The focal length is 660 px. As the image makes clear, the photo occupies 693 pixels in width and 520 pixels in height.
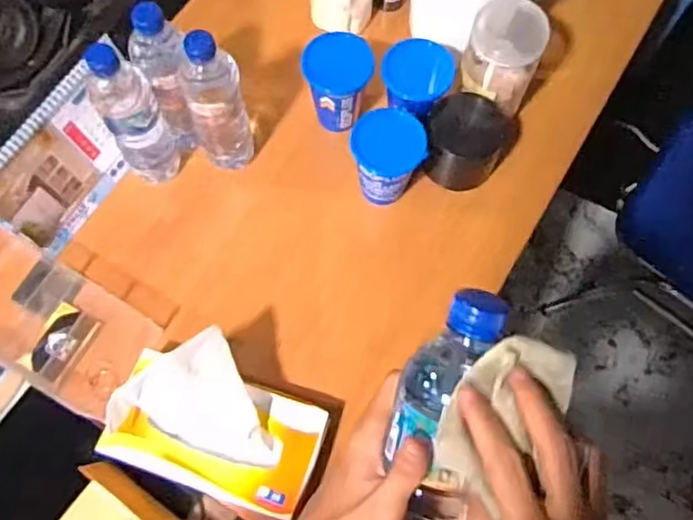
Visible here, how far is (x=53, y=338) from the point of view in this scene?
803 millimetres

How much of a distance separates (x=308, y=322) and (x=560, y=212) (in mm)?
1151

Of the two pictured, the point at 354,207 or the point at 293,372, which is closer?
the point at 293,372

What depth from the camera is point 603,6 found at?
1013 millimetres

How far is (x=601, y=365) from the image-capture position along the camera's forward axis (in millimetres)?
1653

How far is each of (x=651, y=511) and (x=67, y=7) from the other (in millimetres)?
1595

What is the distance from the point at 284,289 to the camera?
2.760ft

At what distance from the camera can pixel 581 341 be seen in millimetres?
1647

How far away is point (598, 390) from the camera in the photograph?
165.0 centimetres

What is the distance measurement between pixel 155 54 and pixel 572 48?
615mm

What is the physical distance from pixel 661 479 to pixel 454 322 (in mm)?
1471

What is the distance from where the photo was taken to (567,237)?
5.776 ft

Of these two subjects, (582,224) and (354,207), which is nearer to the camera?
(354,207)

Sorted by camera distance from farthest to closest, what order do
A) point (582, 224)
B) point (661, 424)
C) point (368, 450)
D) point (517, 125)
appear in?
point (582, 224)
point (661, 424)
point (517, 125)
point (368, 450)

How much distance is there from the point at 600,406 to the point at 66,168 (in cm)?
137.3

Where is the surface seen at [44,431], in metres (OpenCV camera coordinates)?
(-0.370, 0.210, 0.810)

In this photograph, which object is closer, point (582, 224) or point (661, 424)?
point (661, 424)

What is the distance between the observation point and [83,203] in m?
0.87

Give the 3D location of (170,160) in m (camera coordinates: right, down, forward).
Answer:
(-0.241, -0.135, 0.901)

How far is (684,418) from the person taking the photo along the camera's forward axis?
157.9cm

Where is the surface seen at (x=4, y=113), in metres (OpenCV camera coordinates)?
(-0.470, -0.201, 0.912)

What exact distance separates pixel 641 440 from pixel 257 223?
3.999 ft

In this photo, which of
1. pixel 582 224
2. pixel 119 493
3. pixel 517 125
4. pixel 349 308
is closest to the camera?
pixel 119 493
